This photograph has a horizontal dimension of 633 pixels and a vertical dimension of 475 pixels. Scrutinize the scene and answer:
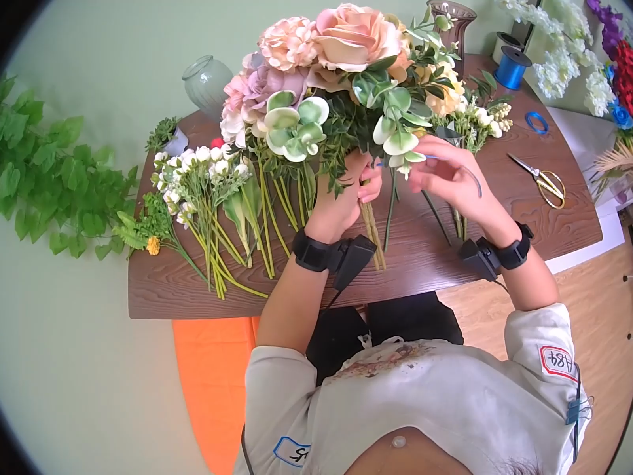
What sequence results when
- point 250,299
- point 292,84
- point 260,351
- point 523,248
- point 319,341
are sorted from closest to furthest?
point 292,84 → point 523,248 → point 260,351 → point 250,299 → point 319,341

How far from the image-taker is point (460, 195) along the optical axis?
0.202 meters

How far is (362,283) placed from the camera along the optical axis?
37.1cm

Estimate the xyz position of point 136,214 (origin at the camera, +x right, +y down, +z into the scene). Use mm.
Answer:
(-523, -68, 561)

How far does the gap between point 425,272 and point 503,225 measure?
16.5cm

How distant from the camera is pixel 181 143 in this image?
561 mm

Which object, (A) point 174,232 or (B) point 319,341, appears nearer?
(A) point 174,232

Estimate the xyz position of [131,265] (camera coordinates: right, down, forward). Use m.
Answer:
(-0.540, 0.076, 0.552)

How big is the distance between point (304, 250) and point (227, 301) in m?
0.243

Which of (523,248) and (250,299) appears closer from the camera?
(523,248)

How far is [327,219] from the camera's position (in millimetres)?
253

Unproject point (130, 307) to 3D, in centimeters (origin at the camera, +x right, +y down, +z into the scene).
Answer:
(-51.3, 18.4, 50.3)

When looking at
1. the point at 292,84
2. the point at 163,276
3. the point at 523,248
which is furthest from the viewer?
the point at 163,276

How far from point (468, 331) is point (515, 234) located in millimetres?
1002

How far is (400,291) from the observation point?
1.183ft

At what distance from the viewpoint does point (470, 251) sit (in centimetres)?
25.7

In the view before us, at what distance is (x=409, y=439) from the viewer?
142 millimetres

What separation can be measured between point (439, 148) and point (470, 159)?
33 millimetres

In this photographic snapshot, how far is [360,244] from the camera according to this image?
0.273m

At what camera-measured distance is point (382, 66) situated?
0.128 metres

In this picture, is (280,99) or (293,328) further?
(293,328)

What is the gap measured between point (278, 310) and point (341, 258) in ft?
0.330

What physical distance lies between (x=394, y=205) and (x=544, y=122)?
47.9 cm
